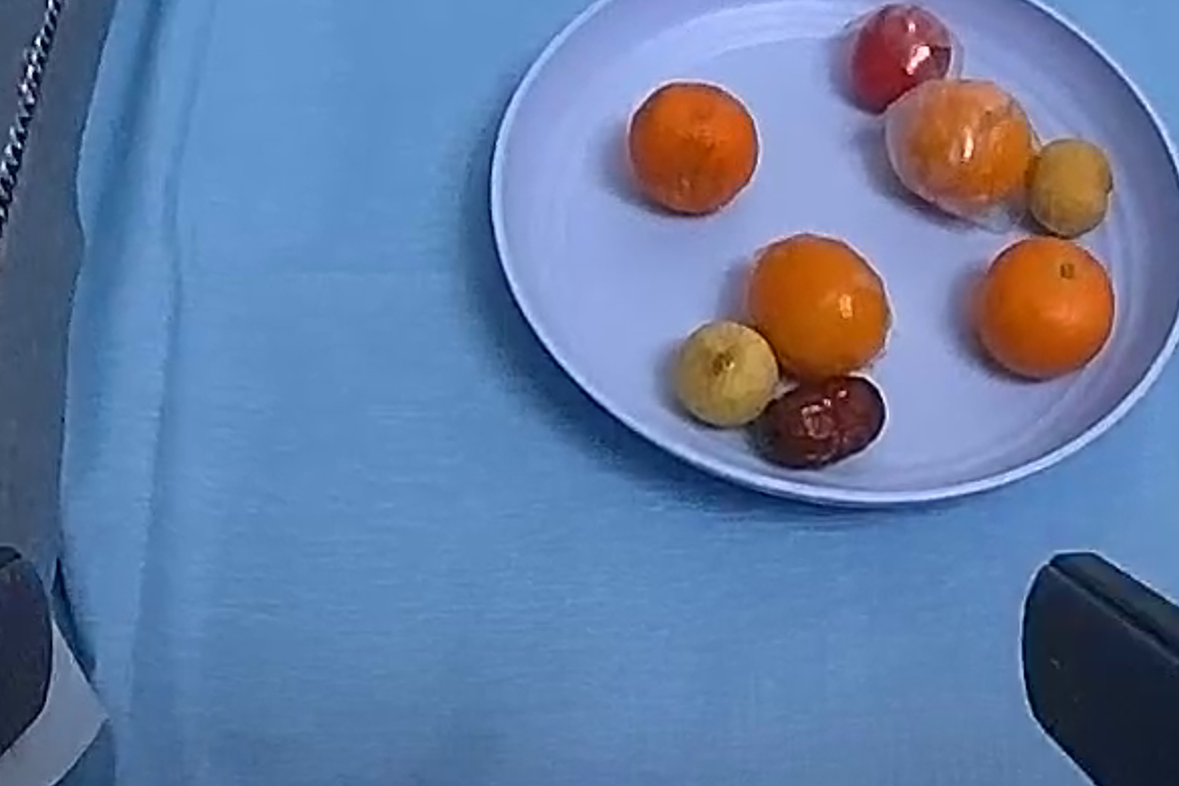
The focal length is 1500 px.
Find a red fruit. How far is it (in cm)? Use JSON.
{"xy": [897, 51], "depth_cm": 44.1}
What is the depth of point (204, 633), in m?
0.35
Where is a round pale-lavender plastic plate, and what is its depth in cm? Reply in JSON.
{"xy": [617, 279], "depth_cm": 41.3}
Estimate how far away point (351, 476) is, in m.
0.38
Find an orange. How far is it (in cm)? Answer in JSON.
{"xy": [819, 305], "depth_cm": 37.7}
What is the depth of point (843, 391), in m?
0.37
